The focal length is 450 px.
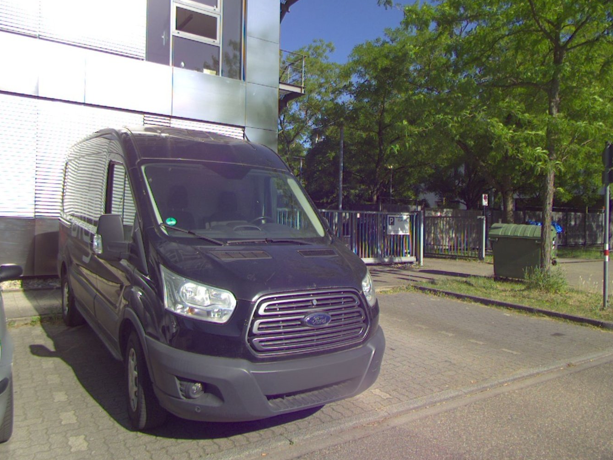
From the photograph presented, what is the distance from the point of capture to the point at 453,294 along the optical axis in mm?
9494

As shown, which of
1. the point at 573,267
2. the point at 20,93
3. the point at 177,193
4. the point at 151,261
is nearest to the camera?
the point at 151,261

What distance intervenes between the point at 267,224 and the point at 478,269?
424 inches

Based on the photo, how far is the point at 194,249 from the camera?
312 centimetres

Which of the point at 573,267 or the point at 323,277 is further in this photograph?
the point at 573,267

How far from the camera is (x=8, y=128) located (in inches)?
312

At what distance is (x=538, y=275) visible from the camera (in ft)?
31.9

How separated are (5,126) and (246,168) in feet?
20.4

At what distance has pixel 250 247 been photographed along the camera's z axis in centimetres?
326

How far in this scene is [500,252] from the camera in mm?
11535

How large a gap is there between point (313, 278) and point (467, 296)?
7008 mm

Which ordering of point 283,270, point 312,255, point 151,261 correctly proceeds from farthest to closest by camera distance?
point 312,255
point 283,270
point 151,261

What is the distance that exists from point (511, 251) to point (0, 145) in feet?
37.0

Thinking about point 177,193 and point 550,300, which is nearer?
point 177,193

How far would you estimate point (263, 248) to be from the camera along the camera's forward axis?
132 inches

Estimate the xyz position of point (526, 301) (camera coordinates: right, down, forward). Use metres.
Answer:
(3.86, 1.21, 8.55)

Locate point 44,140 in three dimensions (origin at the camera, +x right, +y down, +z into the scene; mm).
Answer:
(-5116, -1682, 8331)

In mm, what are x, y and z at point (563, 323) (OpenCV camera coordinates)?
(3972, 1398, 7601)

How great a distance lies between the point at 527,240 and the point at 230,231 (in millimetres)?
9475

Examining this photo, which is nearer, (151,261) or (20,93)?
(151,261)

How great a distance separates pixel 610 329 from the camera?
23.7ft

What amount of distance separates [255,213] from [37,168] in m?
5.53

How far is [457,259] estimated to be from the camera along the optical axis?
16.8 m
